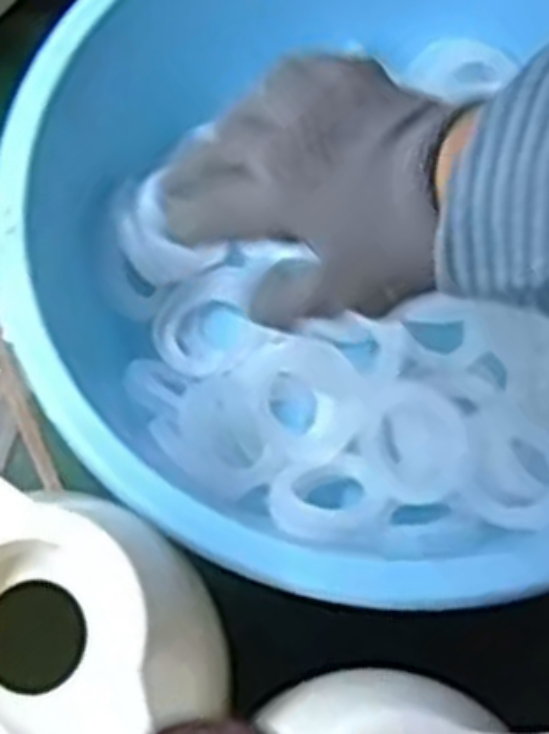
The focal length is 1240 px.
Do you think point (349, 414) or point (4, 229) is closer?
point (4, 229)

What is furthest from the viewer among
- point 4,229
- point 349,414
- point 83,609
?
point 349,414

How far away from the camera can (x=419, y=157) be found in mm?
425

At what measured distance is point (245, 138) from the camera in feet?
1.623

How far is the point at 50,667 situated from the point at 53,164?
0.831 ft

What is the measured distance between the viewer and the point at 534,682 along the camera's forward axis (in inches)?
24.54

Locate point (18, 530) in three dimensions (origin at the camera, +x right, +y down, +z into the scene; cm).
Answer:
(-9.6, 6.1, 46.7)

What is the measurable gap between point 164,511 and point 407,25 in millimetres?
333

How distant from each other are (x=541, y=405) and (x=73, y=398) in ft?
0.778

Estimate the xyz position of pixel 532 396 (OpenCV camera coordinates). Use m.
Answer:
(0.127, 0.014, 0.634)

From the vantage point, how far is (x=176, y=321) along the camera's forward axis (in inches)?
26.97

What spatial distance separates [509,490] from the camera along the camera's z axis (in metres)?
0.607

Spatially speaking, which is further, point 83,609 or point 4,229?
point 4,229

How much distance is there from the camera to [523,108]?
15.75 inches

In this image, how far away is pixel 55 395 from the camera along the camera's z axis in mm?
544

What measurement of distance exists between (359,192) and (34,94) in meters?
0.232

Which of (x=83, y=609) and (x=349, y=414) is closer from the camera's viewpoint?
(x=83, y=609)

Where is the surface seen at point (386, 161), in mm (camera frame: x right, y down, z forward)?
(39, -72, 431)

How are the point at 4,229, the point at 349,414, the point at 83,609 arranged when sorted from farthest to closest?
the point at 349,414 > the point at 4,229 > the point at 83,609

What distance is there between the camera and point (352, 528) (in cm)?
61.1

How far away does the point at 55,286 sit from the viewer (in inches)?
23.26

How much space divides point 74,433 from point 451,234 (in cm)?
20.5

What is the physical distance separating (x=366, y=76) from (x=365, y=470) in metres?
0.221
